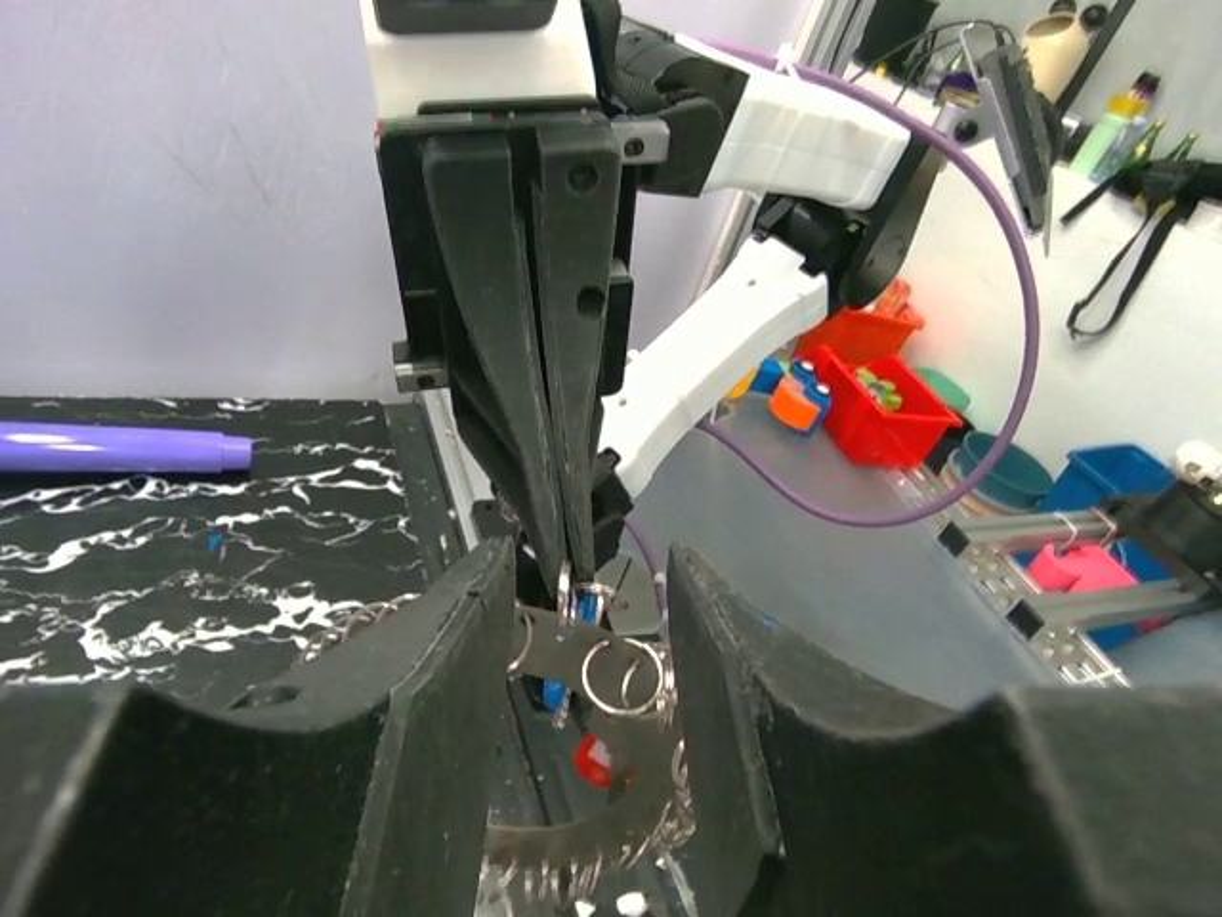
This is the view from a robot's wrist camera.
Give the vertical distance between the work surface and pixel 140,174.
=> 0.183 m.
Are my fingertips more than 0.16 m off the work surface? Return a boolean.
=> True.
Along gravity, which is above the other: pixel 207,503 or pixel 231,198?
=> Pixel 231,198.
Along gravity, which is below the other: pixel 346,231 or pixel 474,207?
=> Pixel 346,231.
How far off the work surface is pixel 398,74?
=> 0.385 m.
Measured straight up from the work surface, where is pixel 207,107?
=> 0.238 m.
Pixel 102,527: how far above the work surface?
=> 0.000 m.
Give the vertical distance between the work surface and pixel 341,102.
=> 0.256 m.
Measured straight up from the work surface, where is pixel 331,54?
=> 0.288 m.
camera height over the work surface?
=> 0.437 m.
